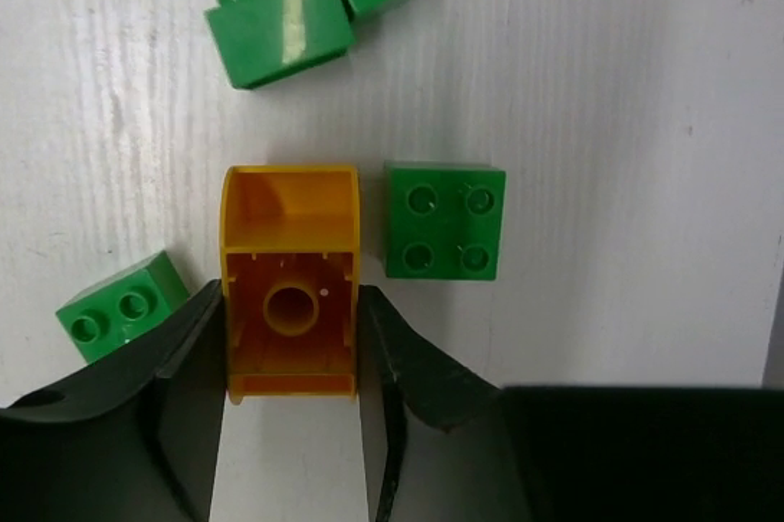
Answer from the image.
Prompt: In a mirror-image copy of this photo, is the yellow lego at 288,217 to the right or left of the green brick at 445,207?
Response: Right

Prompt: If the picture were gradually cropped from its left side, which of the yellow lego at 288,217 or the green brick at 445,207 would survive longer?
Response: The green brick

